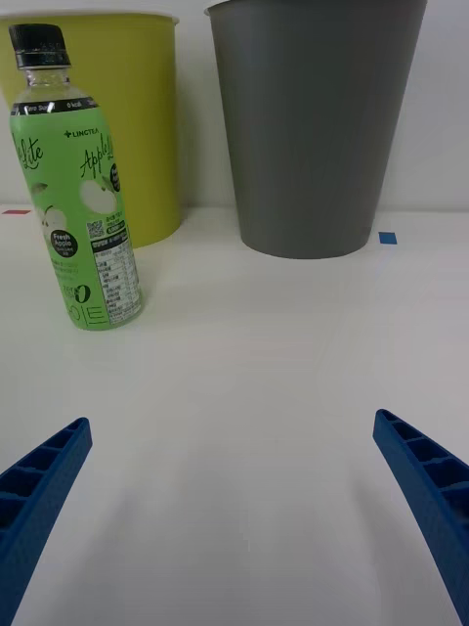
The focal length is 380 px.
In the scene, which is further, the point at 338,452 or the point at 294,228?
the point at 294,228

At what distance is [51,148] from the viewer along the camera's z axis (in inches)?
9.30

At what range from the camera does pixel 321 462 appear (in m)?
0.206

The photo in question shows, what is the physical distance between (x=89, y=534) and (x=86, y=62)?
0.379 metres

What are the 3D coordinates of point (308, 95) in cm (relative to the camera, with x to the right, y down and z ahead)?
(6.4, -18.6, 32.3)

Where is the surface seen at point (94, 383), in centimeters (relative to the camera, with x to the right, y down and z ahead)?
(-9.6, 4.9, 26.6)

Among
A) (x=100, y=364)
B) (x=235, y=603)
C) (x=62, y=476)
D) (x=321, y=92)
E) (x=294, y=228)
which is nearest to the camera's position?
(x=62, y=476)

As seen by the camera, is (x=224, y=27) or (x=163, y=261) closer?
(x=224, y=27)

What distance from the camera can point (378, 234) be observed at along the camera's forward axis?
0.469 metres

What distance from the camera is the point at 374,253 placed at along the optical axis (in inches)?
16.69

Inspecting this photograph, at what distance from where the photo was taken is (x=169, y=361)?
0.284 meters

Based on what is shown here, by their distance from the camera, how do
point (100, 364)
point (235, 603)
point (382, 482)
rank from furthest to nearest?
point (100, 364)
point (382, 482)
point (235, 603)

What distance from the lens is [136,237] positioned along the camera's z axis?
46.0 centimetres

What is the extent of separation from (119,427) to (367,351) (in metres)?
0.180

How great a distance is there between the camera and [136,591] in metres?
0.158

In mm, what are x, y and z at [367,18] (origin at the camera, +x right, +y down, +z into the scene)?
(103, -225, 289)

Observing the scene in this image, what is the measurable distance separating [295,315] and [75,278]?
0.585ft

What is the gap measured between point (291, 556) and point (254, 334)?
0.167 m

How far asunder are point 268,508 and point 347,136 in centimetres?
31.3

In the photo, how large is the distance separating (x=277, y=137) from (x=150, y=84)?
0.146m

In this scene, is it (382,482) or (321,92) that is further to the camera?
(321,92)

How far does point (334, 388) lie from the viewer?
9.92 inches

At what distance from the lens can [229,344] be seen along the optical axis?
0.973 ft
